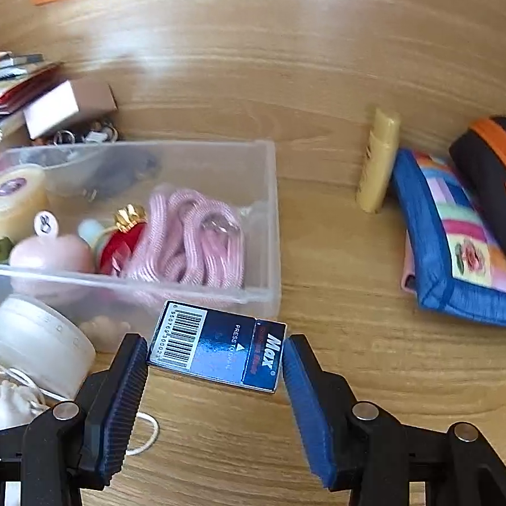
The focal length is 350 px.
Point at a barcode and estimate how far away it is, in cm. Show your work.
Position in the image: (179, 337)
Opposite edges: (158, 330), (197, 342)
Size in pixels = √((197 - 158)² + (342 - 330)²) = 41 px
Physical size ≈ 1.4 cm
Distance = focal length · physical size / size in pixels = 350 · 1.4 / 41 = 12.0 cm
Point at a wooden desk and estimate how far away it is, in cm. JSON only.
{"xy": [465, 377], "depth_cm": 18.7}
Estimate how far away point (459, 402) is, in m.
0.17
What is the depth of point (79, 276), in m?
0.16
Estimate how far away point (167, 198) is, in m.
0.26
